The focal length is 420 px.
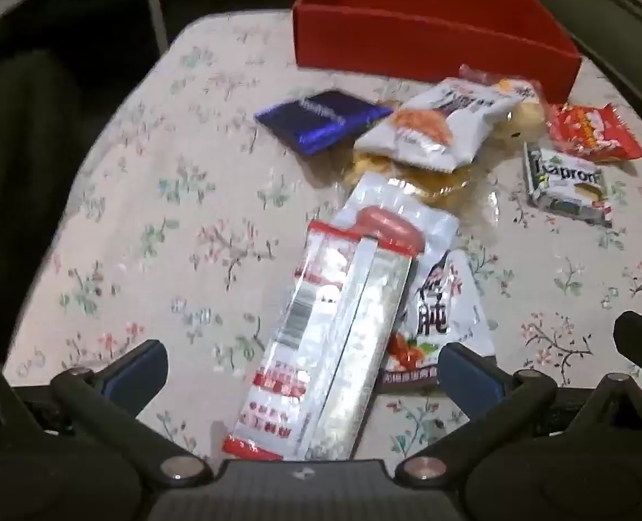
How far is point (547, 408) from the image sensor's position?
8.1 cm

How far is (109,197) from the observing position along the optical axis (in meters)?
0.276

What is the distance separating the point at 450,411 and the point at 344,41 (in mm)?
323

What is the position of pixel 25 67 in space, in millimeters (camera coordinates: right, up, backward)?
(-397, 261, -409)

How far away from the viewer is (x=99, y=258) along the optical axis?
0.805ft

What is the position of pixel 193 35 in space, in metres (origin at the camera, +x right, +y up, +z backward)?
(-0.152, 0.272, -0.431)

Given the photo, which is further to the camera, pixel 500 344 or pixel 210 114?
pixel 210 114

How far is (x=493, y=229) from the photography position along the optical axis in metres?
0.272

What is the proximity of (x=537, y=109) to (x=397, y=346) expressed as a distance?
0.768 ft

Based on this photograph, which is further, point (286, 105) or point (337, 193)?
point (286, 105)

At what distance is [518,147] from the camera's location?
0.304 metres

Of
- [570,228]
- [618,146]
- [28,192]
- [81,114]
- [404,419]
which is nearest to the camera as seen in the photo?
[404,419]

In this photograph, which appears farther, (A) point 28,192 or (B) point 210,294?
(A) point 28,192

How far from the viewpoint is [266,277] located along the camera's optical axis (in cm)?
24.7

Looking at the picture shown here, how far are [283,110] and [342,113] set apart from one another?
5.7cm

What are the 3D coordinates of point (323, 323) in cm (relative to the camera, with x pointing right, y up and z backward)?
(0.1, -3.2, -20.7)

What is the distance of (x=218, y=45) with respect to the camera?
0.412 metres

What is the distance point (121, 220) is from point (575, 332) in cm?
31.4

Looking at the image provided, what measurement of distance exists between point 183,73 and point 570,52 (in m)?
0.397

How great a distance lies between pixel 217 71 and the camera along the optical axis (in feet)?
1.241

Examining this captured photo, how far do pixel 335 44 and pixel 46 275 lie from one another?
0.316 metres

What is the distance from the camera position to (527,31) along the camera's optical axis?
1.396 ft

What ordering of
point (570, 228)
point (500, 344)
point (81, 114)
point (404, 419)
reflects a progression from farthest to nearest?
1. point (81, 114)
2. point (570, 228)
3. point (500, 344)
4. point (404, 419)
